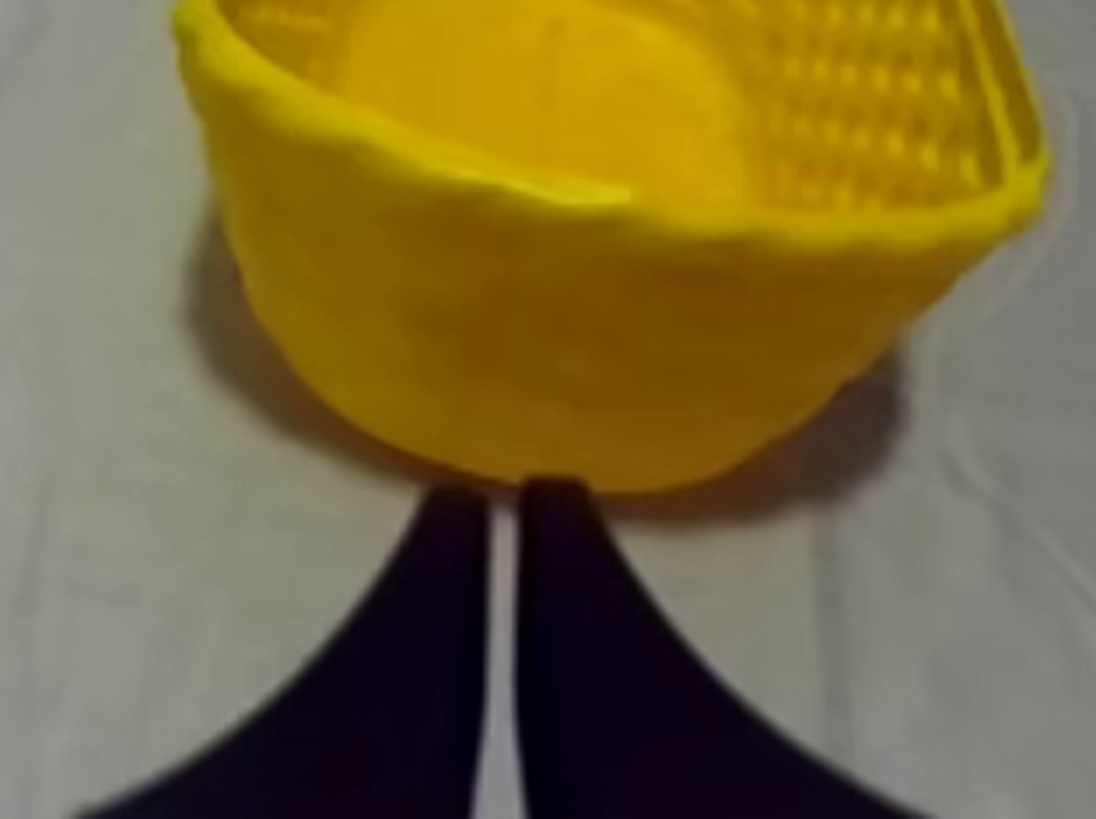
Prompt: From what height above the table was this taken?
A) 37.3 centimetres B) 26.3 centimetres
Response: B)

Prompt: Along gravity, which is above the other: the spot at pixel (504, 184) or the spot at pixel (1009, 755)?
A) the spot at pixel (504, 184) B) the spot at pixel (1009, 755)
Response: A)

